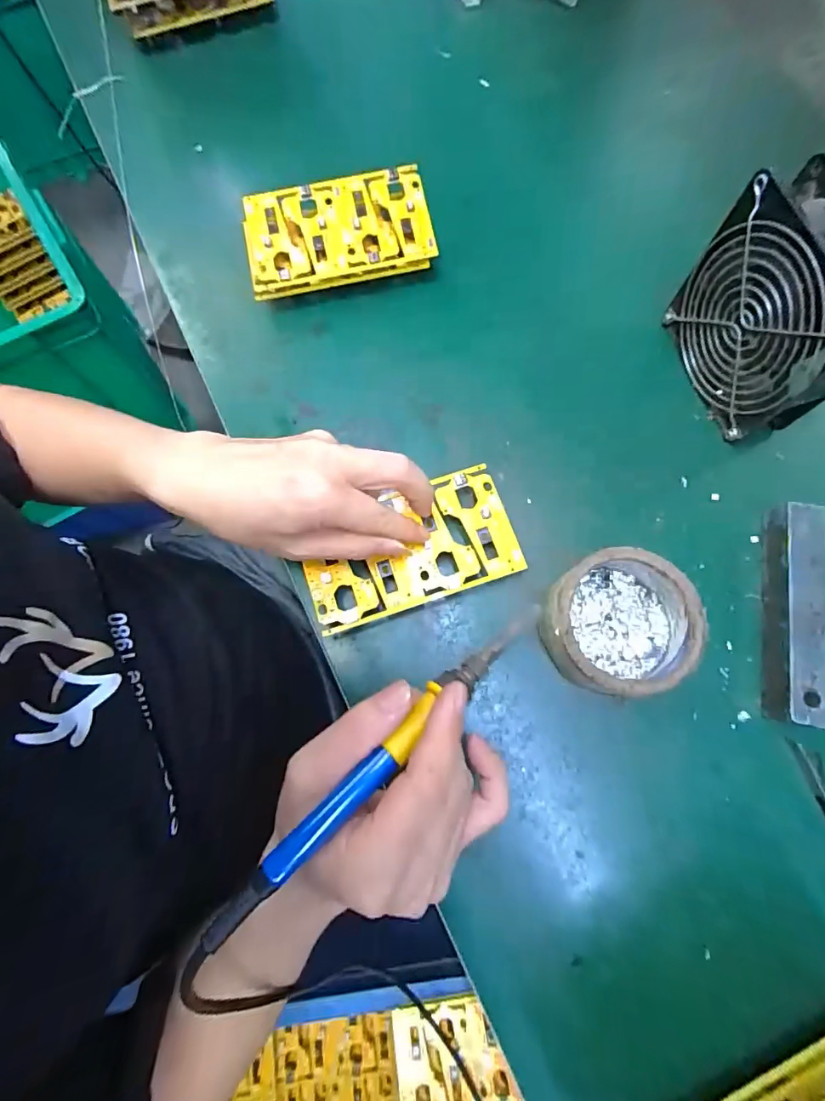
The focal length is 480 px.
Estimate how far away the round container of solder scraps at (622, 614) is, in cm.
30.0
